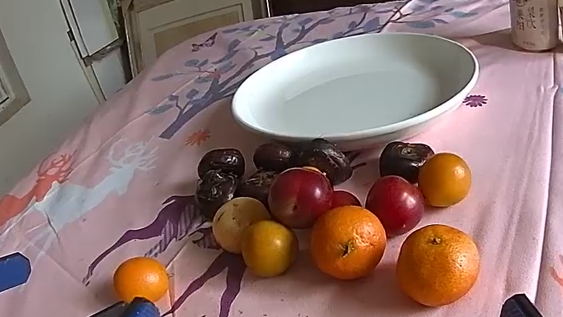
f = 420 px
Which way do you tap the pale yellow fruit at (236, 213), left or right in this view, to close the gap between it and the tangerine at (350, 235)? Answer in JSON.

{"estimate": "right"}

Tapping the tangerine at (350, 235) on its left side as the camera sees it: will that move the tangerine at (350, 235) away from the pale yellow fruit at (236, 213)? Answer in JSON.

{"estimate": "yes"}

